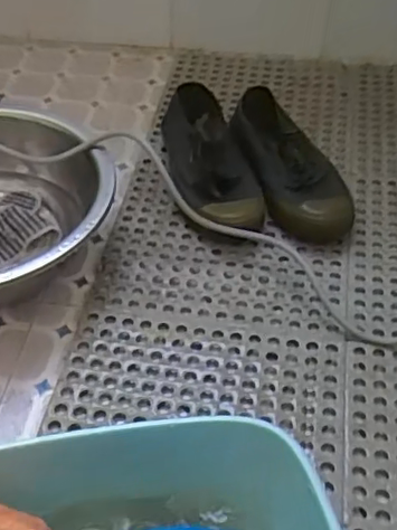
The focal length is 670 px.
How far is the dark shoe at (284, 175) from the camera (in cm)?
84.6
